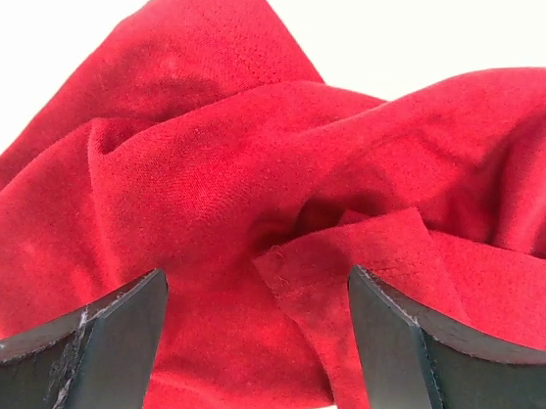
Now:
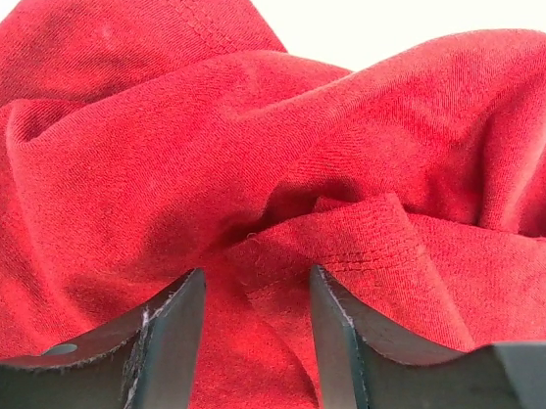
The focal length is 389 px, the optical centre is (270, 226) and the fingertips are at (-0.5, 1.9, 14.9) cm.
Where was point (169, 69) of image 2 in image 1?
[221, 96]
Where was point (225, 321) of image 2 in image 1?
[255, 317]
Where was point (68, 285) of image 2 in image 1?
[126, 275]
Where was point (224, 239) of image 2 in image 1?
[259, 244]
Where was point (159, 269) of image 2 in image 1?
[201, 266]
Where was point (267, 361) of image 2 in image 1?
[289, 356]
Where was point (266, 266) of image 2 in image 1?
[294, 270]
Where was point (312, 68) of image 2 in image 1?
[345, 98]
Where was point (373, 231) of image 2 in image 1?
[396, 242]
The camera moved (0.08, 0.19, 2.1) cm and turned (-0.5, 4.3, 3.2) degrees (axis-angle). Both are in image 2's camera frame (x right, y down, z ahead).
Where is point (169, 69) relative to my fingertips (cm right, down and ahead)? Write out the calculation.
Same point in image 1: (221, 96)
Lens distortion: small
Without the rotation = (221, 96) rotated by (0.5, -4.3, -3.2) degrees = (183, 94)
Disparity in y = 94 - 69 = 25 px
Pixels from centre = 94 - 226 = -132 px
Depth = (focal length * move down - pixels from centre * move ahead) / disparity = (389 * 0.19 - (-132) * 2.1) / 25 = (73.91 - (-277.2)) / 25 = 351.11 / 25 = 14.0 cm
Right of the camera = (x - centre x) * depth / focal length = (169 - 270) * 14.0 / 389 = -3.6 cm
Down from the camera = (y - centre y) * depth / focal length = (69 - 226) * 14.0 / 389 = -5.7 cm
Offset = (right, down, depth) - fingertips = (-3.6, -5.7, 14.0) - (-0.5, 1.9, 14.9) = (-3.1, -7.6, -0.9) cm
Would closing now pinch that exact spot? no
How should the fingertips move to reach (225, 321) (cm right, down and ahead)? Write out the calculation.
Same point in image 1: (255, 317)
Lens distortion: small
Without the rotation = (255, 317) rotated by (0.5, -4.3, -3.2) degrees = (231, 315)
Disparity in x = 231 - 225 = 6 px, too small to triangulate
Depth ~ 16.9 cm
Right of the camera = (x - centre x) * depth / focal length = (225 - 270) * 16.9 / 389 = -2.0 cm
Down from the camera = (y - centre y) * depth / focal length = (321 - 226) * 16.9 / 389 = 4.1 cm
Offset = (right, down, depth) - fingertips = (-2.0, 4.1, 16.9) - (-0.5, 1.9, 14.9) = (-1.5, 2.2, 2.0) cm
Would closing now pinch that exact spot? no
